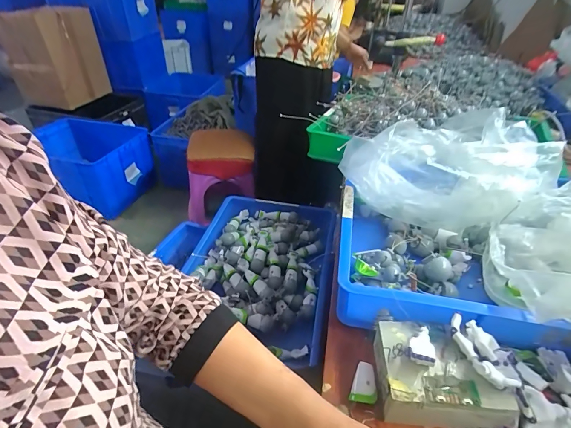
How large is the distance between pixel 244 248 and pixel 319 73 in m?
0.691

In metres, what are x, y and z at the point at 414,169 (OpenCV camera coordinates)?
(0.234, -0.080, 0.593)

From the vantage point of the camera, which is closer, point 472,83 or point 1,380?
point 1,380

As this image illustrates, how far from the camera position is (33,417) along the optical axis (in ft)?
0.530

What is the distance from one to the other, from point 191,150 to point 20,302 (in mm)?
1355

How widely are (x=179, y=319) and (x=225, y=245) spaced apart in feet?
1.932

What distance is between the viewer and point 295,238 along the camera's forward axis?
3.392ft

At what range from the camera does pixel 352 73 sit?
1.559 m

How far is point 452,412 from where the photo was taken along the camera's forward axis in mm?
325

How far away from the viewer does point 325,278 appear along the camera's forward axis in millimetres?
837

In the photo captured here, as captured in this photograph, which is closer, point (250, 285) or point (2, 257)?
point (2, 257)

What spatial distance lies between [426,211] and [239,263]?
0.505m

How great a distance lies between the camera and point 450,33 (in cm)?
232.1

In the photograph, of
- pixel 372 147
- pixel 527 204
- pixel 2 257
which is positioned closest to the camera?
pixel 2 257

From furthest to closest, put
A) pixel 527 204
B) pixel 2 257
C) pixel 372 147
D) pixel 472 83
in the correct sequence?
pixel 472 83
pixel 372 147
pixel 527 204
pixel 2 257

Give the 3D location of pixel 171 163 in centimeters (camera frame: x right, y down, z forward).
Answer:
(-69.4, -30.9, 199.4)

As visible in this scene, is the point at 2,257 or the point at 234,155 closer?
the point at 2,257

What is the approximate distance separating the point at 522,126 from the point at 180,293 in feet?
1.747

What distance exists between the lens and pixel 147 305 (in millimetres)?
315

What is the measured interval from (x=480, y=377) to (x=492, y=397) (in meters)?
0.019

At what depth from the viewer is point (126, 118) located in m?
2.284

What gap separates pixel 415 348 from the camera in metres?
0.350

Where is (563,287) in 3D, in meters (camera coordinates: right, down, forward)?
(0.269, 0.071, 0.316)
